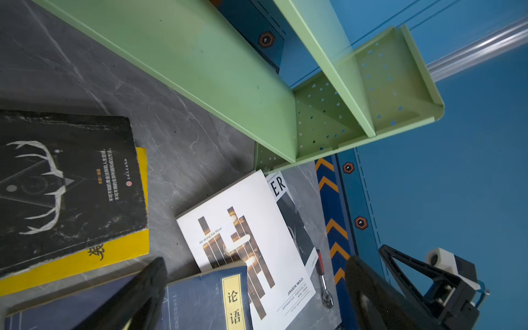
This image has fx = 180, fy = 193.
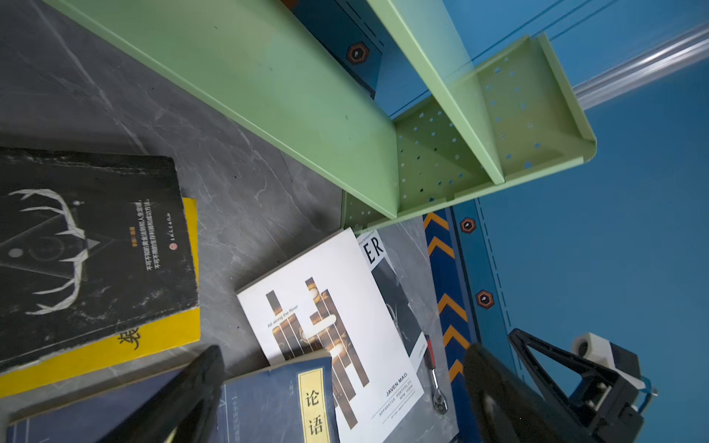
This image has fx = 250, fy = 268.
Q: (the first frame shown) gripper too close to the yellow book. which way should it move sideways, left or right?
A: right
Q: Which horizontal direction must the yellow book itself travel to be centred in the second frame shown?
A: right
